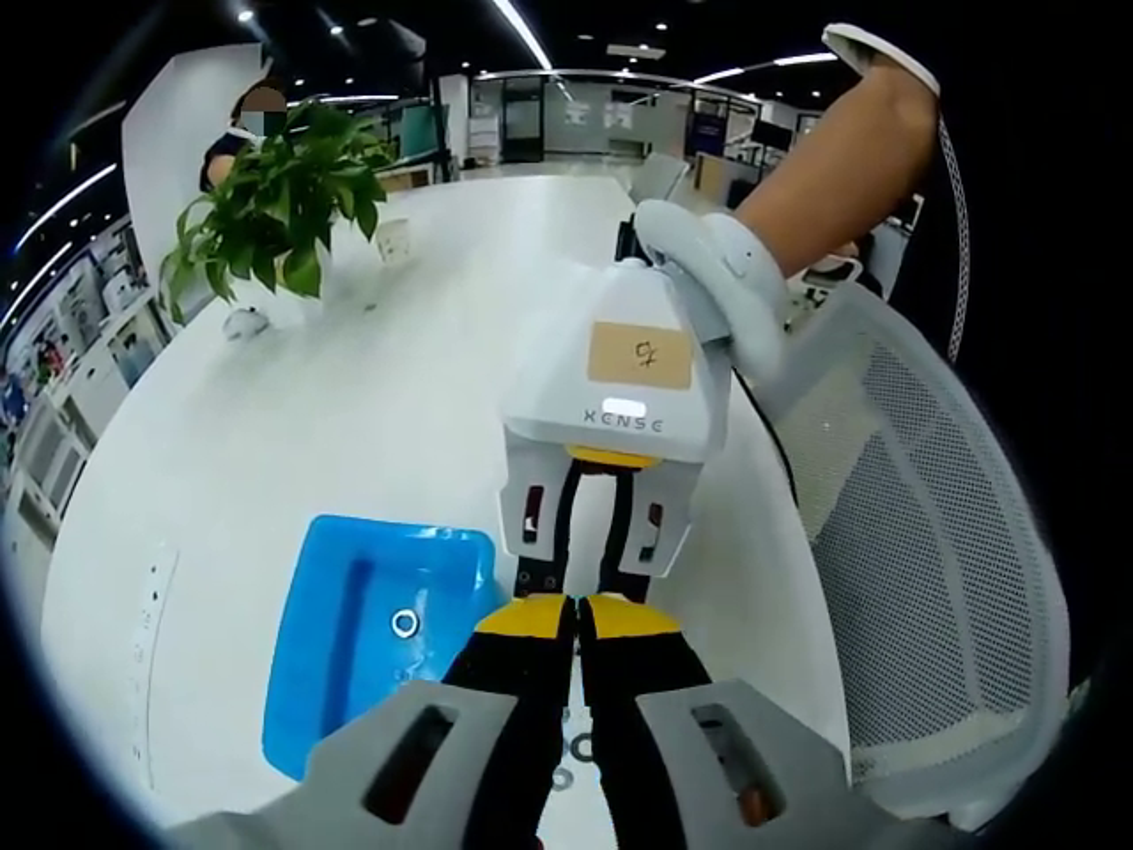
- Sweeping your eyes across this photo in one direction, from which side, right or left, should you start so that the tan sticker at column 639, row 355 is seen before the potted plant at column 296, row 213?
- Right.
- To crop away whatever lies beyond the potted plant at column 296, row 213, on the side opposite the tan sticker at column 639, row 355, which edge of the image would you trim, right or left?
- Left.
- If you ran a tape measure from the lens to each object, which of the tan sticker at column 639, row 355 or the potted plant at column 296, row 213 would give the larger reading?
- The potted plant.
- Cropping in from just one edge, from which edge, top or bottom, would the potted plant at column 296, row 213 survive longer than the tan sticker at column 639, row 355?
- Bottom.
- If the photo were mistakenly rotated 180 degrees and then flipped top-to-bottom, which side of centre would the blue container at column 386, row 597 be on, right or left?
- Right.
